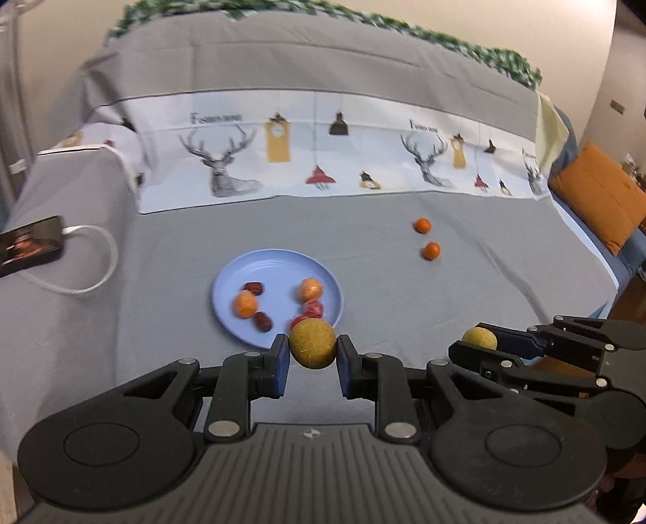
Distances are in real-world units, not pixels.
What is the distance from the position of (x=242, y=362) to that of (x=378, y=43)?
88.4 cm

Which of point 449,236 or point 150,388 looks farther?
point 449,236

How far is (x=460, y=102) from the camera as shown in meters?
0.80

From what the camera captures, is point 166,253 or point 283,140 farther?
point 283,140

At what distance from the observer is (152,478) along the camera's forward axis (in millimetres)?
39

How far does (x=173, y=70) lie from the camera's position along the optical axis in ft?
1.75

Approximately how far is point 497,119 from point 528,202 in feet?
1.13

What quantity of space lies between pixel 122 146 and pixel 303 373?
1.814 ft

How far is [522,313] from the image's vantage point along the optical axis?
0.52 metres

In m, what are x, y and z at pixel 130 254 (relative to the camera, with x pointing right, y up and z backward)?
(-0.332, 0.025, -0.467)

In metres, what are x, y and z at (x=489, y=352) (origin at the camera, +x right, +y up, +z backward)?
(0.110, -0.053, -0.160)

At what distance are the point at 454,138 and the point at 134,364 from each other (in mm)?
1043

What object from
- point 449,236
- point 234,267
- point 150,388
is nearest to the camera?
point 150,388

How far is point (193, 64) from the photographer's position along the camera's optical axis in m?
0.55

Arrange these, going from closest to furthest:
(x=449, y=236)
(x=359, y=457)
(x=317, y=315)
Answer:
(x=359, y=457)
(x=317, y=315)
(x=449, y=236)

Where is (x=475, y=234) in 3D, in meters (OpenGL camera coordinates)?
(0.415, 0.088, -0.694)

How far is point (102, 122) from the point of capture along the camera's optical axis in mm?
510

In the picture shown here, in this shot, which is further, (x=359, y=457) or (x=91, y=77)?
(x=91, y=77)

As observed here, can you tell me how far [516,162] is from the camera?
94.6 centimetres

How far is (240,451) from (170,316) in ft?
1.36

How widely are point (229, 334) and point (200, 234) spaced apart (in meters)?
0.23

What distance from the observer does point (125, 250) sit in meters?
0.46

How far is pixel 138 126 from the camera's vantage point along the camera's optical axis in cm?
54.5
